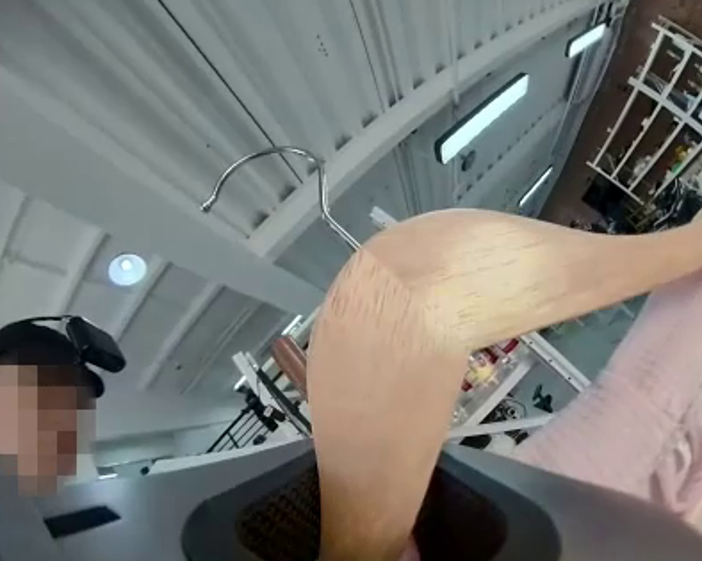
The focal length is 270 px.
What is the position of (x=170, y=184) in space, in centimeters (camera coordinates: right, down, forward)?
(-82.8, -44.6, 110.1)

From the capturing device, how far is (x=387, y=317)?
0.252 feet

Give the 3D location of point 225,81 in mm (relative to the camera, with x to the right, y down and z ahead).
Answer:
(-537, -838, 960)

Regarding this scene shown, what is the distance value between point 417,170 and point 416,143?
0.946 feet

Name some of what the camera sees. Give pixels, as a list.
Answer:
- wooden hanger (503, 287)

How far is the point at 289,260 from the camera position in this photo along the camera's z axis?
6.478 feet

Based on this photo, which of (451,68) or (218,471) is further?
(451,68)

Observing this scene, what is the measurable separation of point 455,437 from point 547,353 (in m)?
0.278

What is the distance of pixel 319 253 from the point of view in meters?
2.164

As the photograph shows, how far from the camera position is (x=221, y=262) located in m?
1.298

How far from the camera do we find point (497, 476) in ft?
0.195

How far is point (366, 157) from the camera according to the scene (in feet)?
4.958

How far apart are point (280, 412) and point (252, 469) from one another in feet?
2.073

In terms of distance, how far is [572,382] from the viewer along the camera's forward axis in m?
0.441

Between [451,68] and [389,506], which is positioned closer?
[389,506]

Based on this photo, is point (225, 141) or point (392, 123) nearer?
point (225, 141)

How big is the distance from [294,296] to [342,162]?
100.2 cm

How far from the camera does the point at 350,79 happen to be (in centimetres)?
130.0
